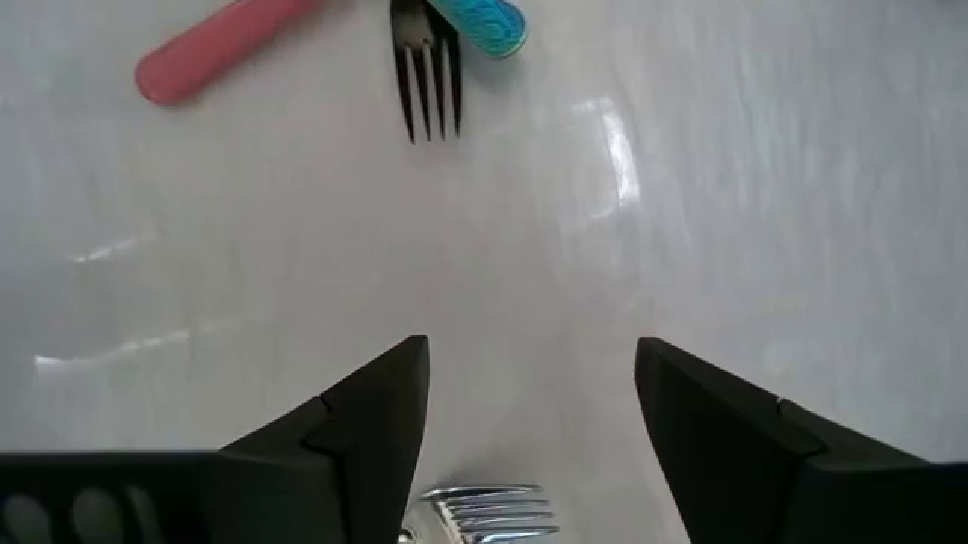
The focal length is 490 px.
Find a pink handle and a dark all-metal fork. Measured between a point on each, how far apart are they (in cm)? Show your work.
Pink handle: pixel (183, 65), depth ~ 19.2 cm
Dark all-metal fork: pixel (425, 35), depth ~ 18.9 cm
Offset across the image ~ 9.7 cm
Depth offset = 19.2 - 18.9 = 0.3 cm
Total distance = sqrt(offset across the image**2 + depth offset**2) = sqrt(9.7**2 + 0.3**2) = 9.7 cm
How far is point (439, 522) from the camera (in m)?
0.21
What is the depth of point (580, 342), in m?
0.20
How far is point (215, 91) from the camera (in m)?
0.20
